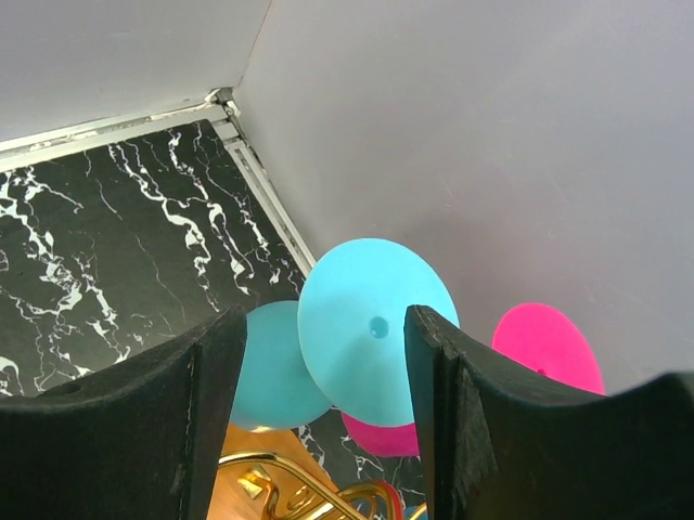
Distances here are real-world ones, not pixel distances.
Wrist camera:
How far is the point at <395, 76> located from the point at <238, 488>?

419 mm

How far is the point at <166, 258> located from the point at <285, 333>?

303 mm

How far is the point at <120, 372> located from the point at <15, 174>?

470 mm

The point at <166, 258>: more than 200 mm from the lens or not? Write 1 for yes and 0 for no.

1

